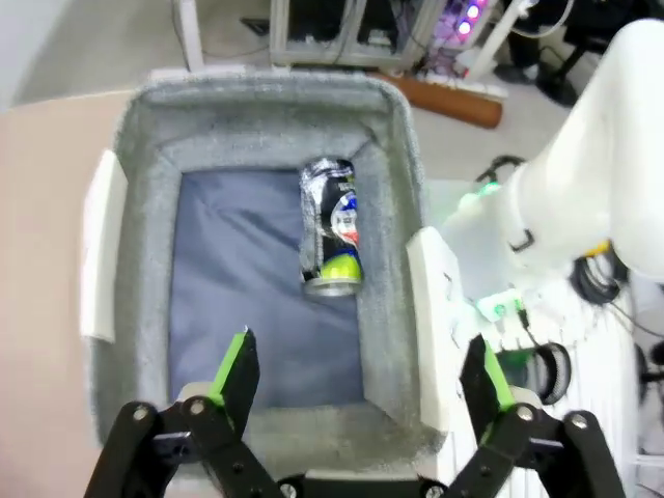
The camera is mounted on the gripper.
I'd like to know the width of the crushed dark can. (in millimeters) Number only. 42
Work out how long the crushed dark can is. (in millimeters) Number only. 117
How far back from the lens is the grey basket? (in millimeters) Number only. 287
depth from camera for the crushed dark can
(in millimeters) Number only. 293
